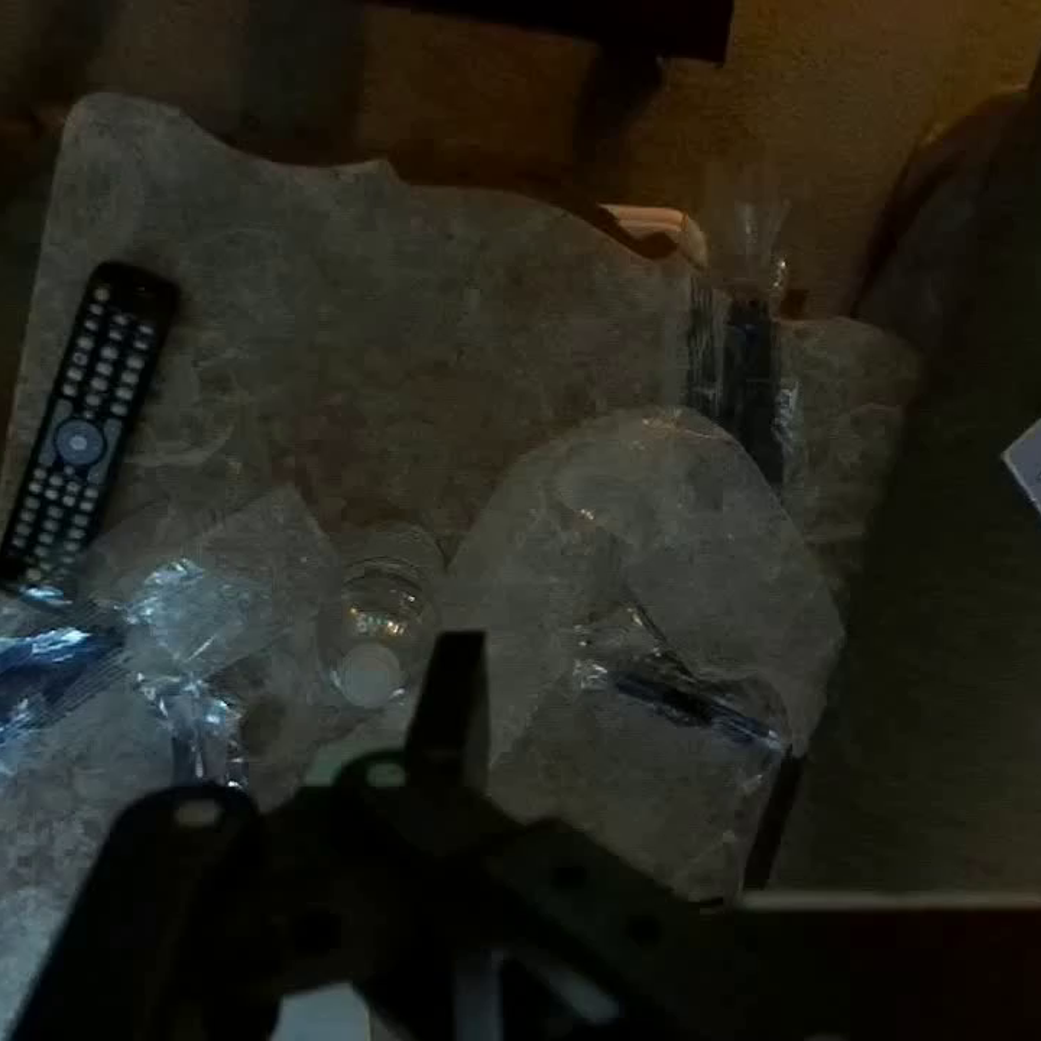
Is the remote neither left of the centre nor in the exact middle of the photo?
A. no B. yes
A. no
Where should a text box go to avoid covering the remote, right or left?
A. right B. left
A. right
